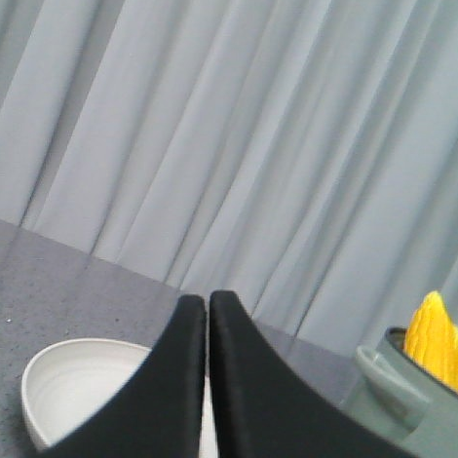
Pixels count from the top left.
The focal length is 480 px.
(1) The white plate: does the gripper go up or down in its camera picture to point straight at it?
Solution: In the wrist camera frame, the gripper points at the white plate by going down.
(2) How far do I need to slide sideways to line up with the white plate?
Solution: To be in line with the white plate, the fingertips should slide 0.102 metres to the left.
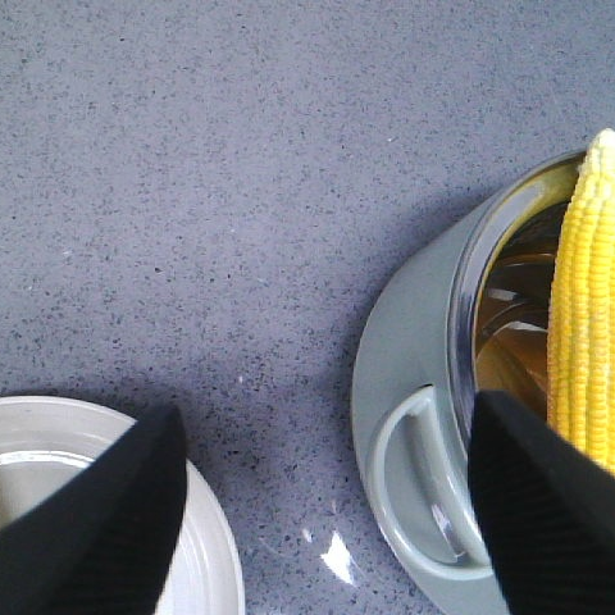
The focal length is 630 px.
(3) The shallow round white plate: does the gripper go up or down in its camera picture to point straight at it?
Solution: In the wrist camera frame, the gripper points at the shallow round white plate by going down.
(4) How far do I need to slide sideways to line up with the shallow round white plate?
Solution: To be in line with the shallow round white plate, the fingertips should slide 0.140 metres to the left.
